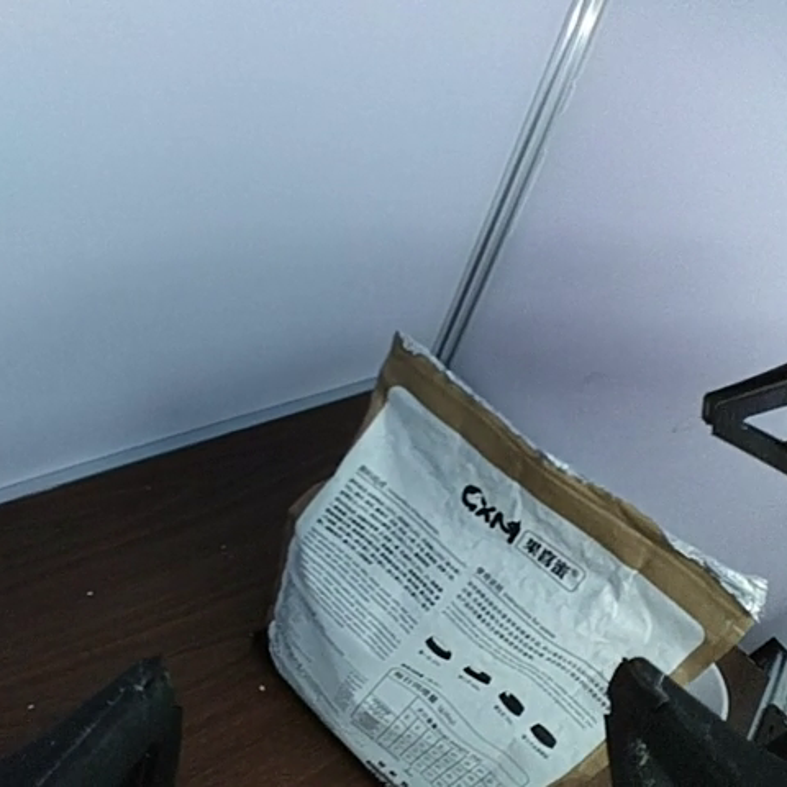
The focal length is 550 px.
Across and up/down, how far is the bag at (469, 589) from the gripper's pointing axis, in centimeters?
4.4 centimeters right; 12.9 centimeters down
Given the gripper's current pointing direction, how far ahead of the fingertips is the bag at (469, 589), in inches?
6.7 inches
